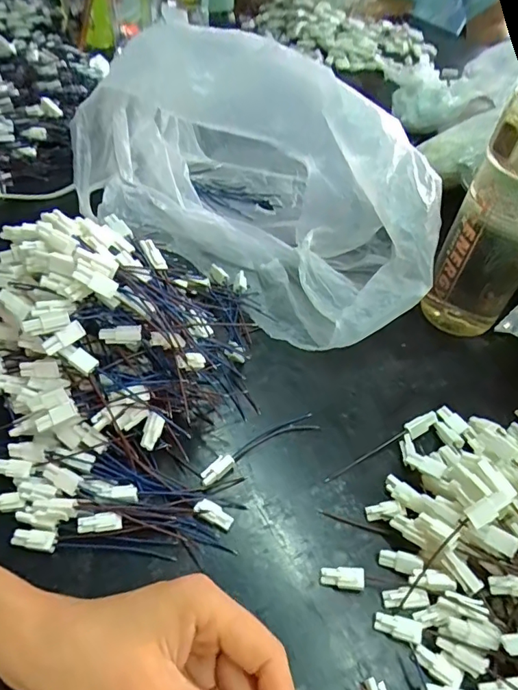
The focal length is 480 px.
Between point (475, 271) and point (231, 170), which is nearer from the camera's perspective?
point (475, 271)

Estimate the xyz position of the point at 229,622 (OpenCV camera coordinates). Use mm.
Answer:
(-13, 122, 212)

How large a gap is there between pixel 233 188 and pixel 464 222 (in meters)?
0.279

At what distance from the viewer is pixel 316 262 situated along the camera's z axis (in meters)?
0.436

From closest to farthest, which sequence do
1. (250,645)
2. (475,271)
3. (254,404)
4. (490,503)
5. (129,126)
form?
1. (250,645)
2. (490,503)
3. (254,404)
4. (475,271)
5. (129,126)

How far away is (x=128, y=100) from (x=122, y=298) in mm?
270

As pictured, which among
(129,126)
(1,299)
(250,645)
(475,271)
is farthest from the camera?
(129,126)

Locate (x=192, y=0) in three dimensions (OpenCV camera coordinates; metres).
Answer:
(-0.119, -0.623, 0.873)

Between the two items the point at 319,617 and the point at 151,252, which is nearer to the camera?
the point at 319,617

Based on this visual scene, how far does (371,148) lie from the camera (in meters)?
0.396

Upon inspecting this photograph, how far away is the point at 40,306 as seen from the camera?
11.21 inches

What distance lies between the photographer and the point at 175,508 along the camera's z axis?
0.975ft

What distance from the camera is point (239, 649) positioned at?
210 mm

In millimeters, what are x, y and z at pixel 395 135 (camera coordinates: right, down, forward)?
(111, -170, 393)

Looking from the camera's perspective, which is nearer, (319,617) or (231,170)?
(319,617)

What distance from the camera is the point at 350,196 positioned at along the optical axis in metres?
0.472

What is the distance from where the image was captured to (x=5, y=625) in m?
0.211

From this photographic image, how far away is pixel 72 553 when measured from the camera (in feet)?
0.930

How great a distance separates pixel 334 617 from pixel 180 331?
189 millimetres

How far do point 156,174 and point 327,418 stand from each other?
0.309m

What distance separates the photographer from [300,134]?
0.445 m

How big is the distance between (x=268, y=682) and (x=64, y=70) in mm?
675

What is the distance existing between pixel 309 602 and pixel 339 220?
34.6cm
